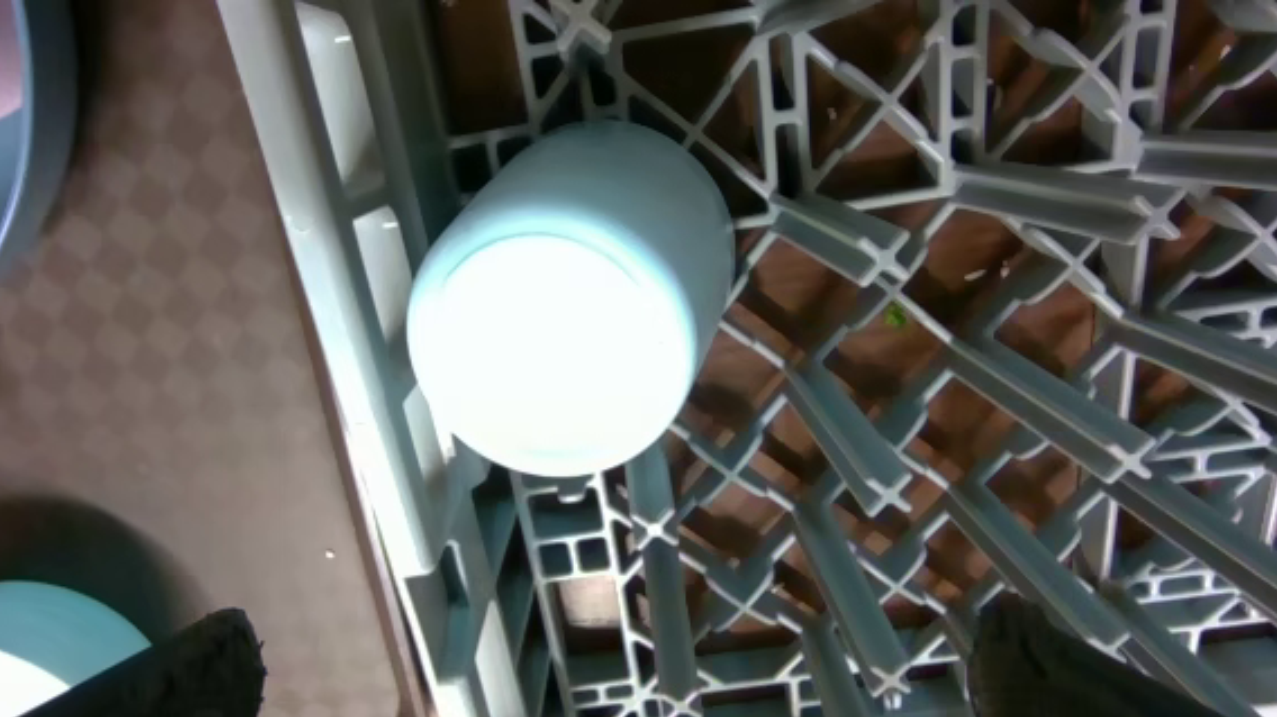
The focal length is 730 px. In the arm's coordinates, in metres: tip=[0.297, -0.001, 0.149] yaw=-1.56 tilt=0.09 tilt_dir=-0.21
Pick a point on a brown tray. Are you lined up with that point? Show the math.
Brown tray: pixel (118, 464)
Spot straight below the gripper: (593, 480)
Gap right in the picture ≈ -0.170 m
Gap up in the picture ≈ -0.044 m, ignoring height (the point only appears above the landing spot because of the viewpoint)
Picture right, in the arm's axes = (cos(yaw), sin(yaw)) = (cos(-1.56), sin(-1.56)) = (0.011, -1.000)
Picture up, in the arm's axes = (-sin(yaw), cos(yaw)) = (1.000, 0.011)
Move = gap right · picture right + gap up · picture up = -0.170 · (0.011, -1.000) + (-0.044) · (1.000, 0.011) = (-0.046, 0.170) m
Target = tip + move = (0.297, -0.001) + (-0.046, 0.170) = (0.251, 0.169) m
Length of the move = √((-0.046)² + 0.170²) = 0.176 m
Lined up (within 0.02 m)? 0.176 ≥ 0.02, so no
